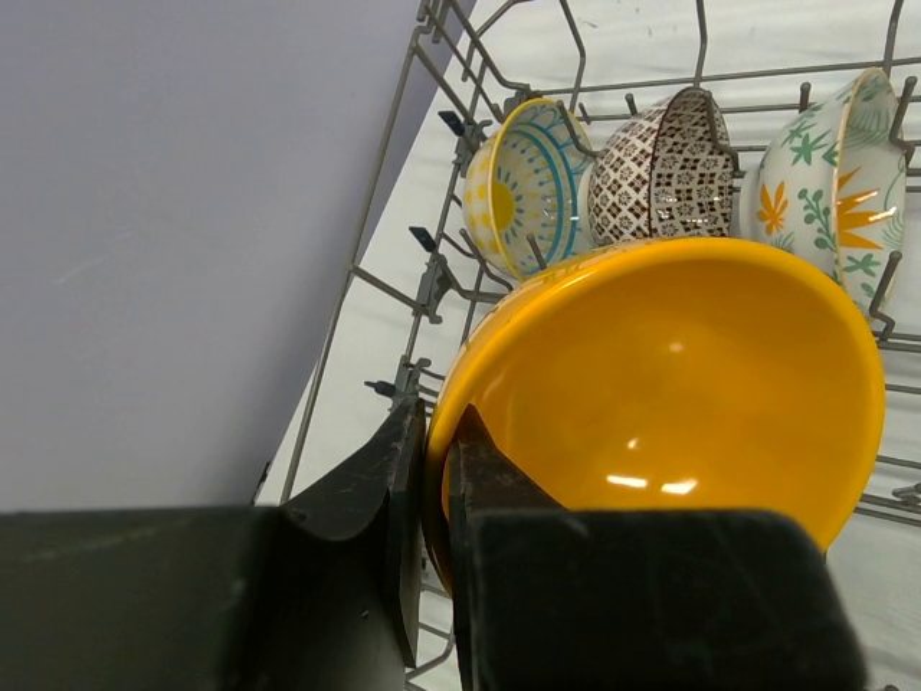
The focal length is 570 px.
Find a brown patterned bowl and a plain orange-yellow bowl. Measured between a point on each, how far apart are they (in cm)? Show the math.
Brown patterned bowl: pixel (648, 161), depth: about 27.5 cm
Plain orange-yellow bowl: pixel (692, 373), depth: about 16.5 cm
Gap across the image: about 10.2 cm
Depth gap = 27.5 - 16.5 = 11.0 cm
Total distance = sqrt(gap across the image^2 + depth gap^2) = sqrt(10.2^2 + 11.0^2) = 15.0 cm
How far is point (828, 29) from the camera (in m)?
0.38
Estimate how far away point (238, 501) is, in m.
0.53
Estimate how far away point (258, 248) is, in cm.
45.8
